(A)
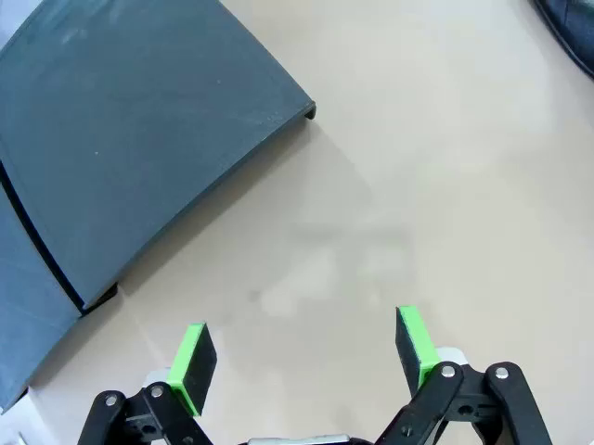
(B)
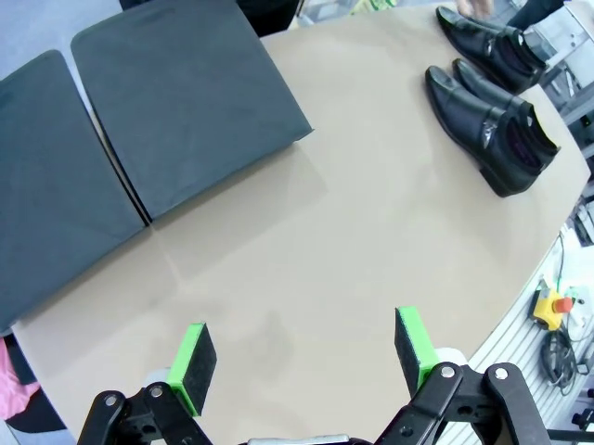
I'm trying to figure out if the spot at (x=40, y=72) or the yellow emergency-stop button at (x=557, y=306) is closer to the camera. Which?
the spot at (x=40, y=72)
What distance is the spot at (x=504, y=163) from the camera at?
around 474 mm
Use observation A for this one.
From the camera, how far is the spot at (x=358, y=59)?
around 256 mm
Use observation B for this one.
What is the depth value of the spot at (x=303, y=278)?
around 409 mm
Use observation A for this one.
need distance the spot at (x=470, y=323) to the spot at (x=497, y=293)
around 30 mm
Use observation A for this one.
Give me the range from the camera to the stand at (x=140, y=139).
around 197 mm
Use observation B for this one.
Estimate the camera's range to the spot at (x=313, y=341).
around 392 mm
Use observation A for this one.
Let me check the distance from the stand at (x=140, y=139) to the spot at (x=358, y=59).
around 184 mm
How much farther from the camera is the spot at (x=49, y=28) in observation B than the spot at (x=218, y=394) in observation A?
1016 mm
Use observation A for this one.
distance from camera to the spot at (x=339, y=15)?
around 263 mm
